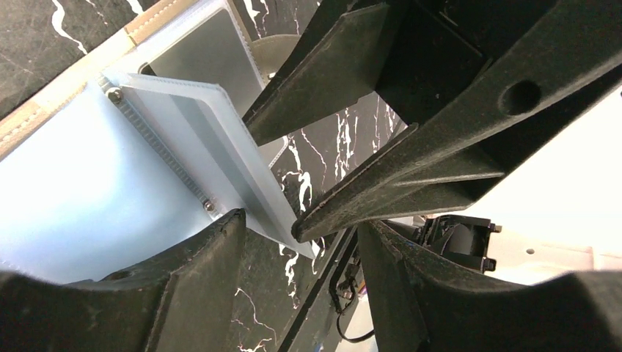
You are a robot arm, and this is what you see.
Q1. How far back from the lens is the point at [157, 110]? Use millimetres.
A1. 111 mm.

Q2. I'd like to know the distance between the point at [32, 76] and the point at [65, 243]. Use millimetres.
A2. 58 mm.

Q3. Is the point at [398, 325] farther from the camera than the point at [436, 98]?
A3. No.

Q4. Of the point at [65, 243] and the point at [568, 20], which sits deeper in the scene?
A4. The point at [65, 243].

